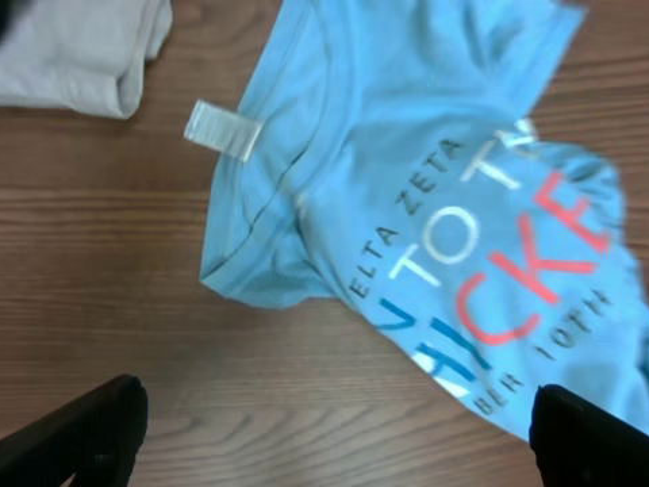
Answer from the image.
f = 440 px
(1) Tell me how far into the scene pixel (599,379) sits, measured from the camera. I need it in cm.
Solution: 28.1 centimetres.
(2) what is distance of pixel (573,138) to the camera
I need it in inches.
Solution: 13.3 inches.
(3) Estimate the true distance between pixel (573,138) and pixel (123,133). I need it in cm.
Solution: 33.3 centimetres.
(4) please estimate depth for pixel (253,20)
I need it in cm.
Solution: 29.6 centimetres.
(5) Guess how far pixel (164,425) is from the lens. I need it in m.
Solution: 0.319 metres.
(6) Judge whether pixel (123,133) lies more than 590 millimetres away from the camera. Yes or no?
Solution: No.
